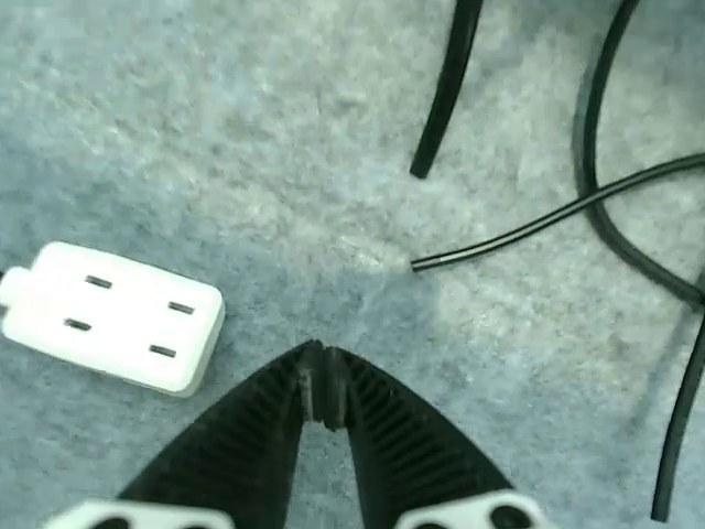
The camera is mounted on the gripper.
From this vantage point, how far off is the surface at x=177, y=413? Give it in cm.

16.6

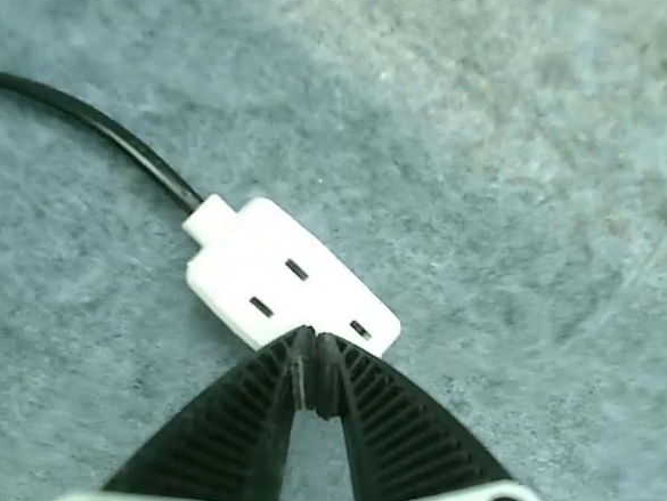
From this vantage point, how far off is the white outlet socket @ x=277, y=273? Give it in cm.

12.7

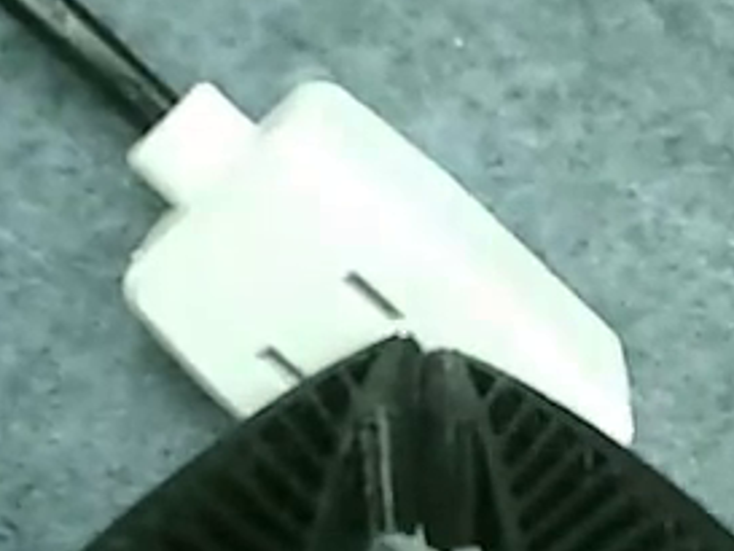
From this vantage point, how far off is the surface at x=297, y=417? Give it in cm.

11.3

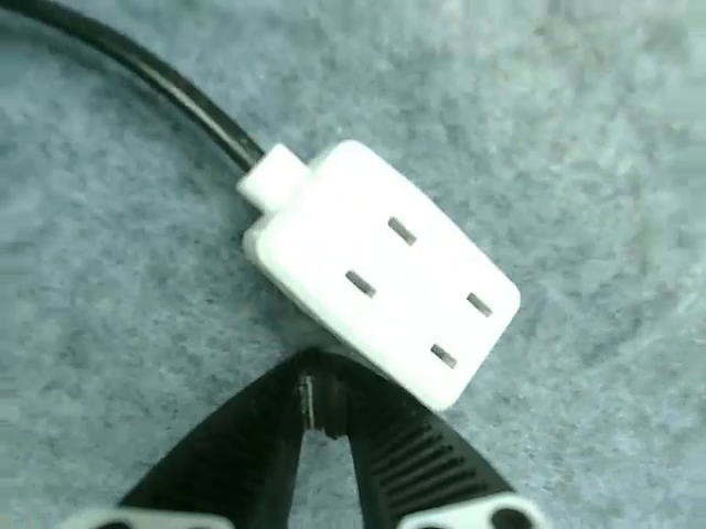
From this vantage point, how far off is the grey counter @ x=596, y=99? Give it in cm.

9.8

